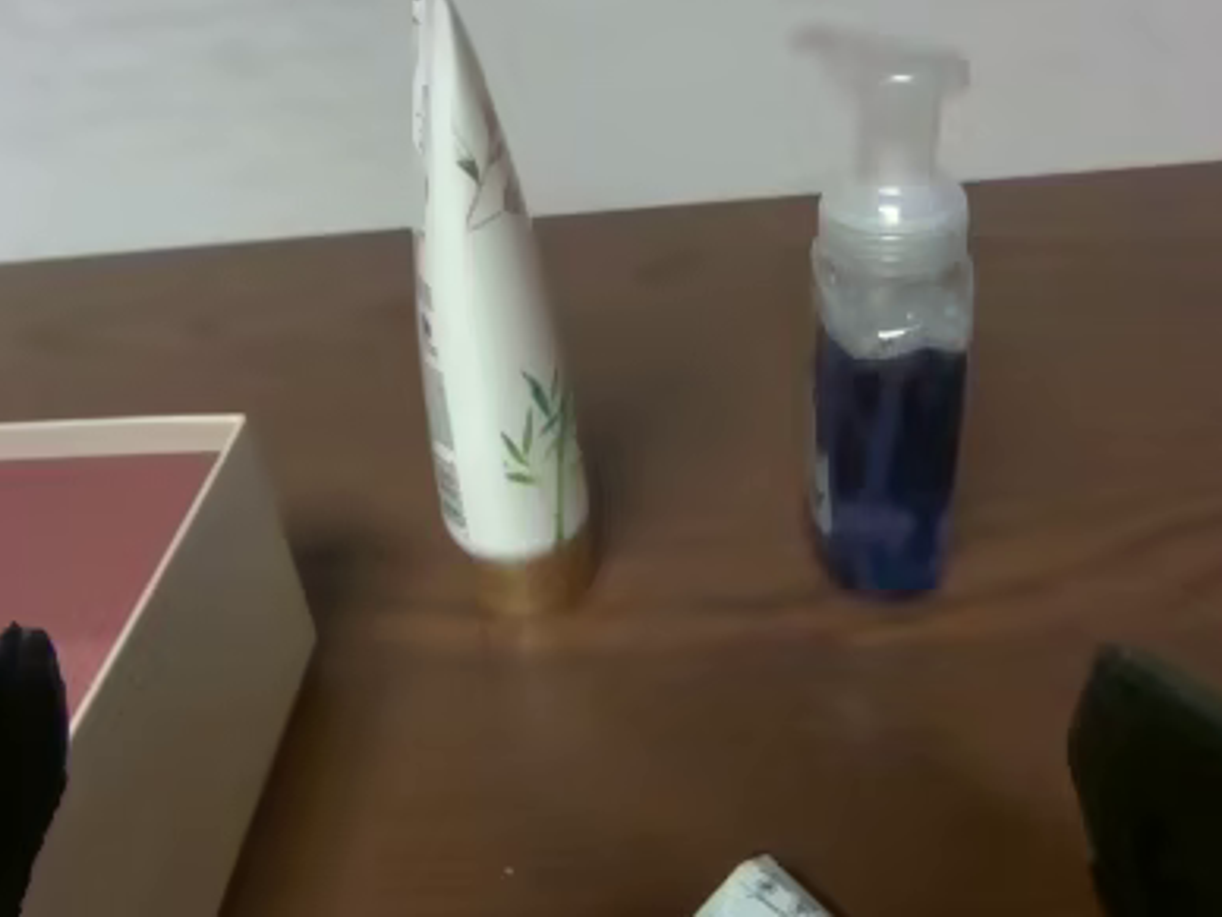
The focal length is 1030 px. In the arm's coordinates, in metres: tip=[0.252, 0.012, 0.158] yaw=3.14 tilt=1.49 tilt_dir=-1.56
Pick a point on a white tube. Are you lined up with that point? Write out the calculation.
White tube: pixel (486, 300)
Where the gripper would land if lowered straight down: below the image
Error right in the image ≈ -0.032 m
Error up in the image ≈ 0.192 m
Image right, in the arm's axes = (cos(yaw), sin(yaw)) = (cos(3.14), sin(3.14)) = (-1.000, 0.002)
Image up, in the arm's axes = (-sin(yaw), cos(yaw)) = (-0.002, -1.000)
Move = error right * image right + error up * image up = -0.032 * (-1.000, 0.002) + 0.192 * (-0.002, -1.000) = (0.032, -0.192) m
New position = tip + move = (0.252, 0.012) + (0.032, -0.192) = (0.284, -0.180) m
Distance to move = sqrt(0.032^2 + (-0.192)^2) = 0.195 m
Lined up (within 0.02 m)? 0.195 >= 0.02, so no
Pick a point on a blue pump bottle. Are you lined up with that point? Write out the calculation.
Blue pump bottle: pixel (880, 335)
Where the gripper would land if lowered straight down: below the image
Error right in the image ≈ 0.076 m
Error up in the image ≈ 0.184 m
Image right, in the arm's axes = (cos(yaw), sin(yaw)) = (cos(3.14), sin(3.14)) = (-1.000, 0.002)
Image up, in the arm's axes = (-sin(yaw), cos(yaw)) = (-0.002, -1.000)
Move = error right * image right + error up * image up = 0.076 * (-1.000, 0.002) + 0.184 * (-0.002, -1.000) = (-0.076, -0.184) m
New position = tip + move = (0.252, 0.012) + (-0.076, -0.184) = (0.176, -0.172) m
Distance to move = sqrt((-0.076)^2 + (-0.184)^2) = 0.199 m
Lined up (within 0.02 m)? 0.199 >= 0.02, so no
